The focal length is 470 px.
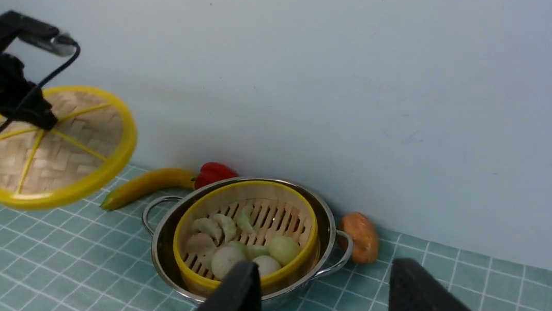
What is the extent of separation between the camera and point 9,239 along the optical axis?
0.87 m

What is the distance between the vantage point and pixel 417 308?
0.09m

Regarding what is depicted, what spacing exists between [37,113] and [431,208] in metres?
0.57

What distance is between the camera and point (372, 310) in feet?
2.22

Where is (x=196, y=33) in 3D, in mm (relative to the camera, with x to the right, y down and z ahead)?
(-126, -194, 765)

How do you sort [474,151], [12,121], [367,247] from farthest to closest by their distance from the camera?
1. [367,247]
2. [474,151]
3. [12,121]

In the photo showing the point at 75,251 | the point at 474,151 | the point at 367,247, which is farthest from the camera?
the point at 75,251

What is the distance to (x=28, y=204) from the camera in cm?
58.5

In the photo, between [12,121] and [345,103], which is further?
[345,103]

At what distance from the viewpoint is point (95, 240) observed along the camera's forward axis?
849 mm

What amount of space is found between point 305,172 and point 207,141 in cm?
20.5

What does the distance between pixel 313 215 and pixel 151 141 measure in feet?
1.41

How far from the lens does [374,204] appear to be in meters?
0.79

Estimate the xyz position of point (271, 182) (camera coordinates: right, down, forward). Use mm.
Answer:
(-7, 46, 789)

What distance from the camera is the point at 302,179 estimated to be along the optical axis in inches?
33.02

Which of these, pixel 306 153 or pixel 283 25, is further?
pixel 306 153

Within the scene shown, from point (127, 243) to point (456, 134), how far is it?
57.7 cm

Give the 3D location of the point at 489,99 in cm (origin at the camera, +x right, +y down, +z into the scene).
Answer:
(27.5, -7.3, 59.4)

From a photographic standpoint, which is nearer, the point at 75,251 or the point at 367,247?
the point at 367,247

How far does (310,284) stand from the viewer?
72.6cm

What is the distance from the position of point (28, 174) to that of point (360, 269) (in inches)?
19.27

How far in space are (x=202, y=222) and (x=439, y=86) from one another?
1.365 feet

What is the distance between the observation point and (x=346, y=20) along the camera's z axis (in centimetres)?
62.8
